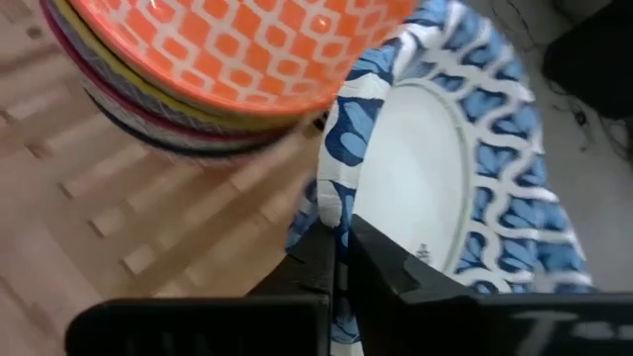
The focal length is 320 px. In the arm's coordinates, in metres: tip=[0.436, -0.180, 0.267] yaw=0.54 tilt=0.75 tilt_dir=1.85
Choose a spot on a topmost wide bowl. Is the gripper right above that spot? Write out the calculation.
Topmost wide bowl: pixel (434, 188)
Spot straight below the gripper: (296, 262)
Error right in the picture ≈ 0.053 m
Error up in the picture ≈ 0.029 m
Picture right, in the arm's axes = (cos(yaw), sin(yaw)) = (cos(0.54), sin(0.54)) = (0.858, 0.514)
Picture up, in the arm's axes = (-sin(yaw), cos(yaw)) = (-0.514, 0.858)
Move = error right · picture right + error up · picture up = 0.053 · (0.858, 0.514) + 0.029 · (-0.514, 0.858) = (0.031, 0.052) m
Goal = tip + move = (0.436, -0.180) + (0.031, 0.052) = (0.467, -0.128) m
Length of the move = √(0.031² + 0.052²) = 0.061 m
Lined up (within 0.02 m)? 0.061 ≥ 0.02, so no
